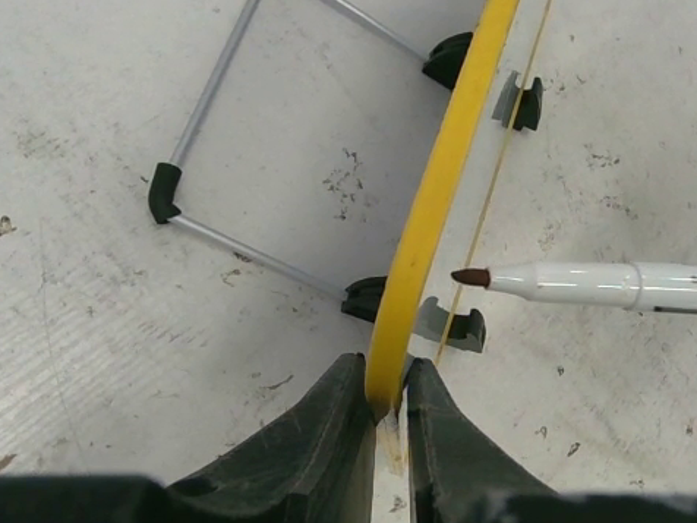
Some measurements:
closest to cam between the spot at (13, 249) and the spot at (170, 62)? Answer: spot at (13, 249)
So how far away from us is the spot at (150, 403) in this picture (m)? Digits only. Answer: 0.27
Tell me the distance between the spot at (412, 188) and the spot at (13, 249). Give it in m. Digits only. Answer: 0.19
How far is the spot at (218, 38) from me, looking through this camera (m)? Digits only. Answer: 0.32
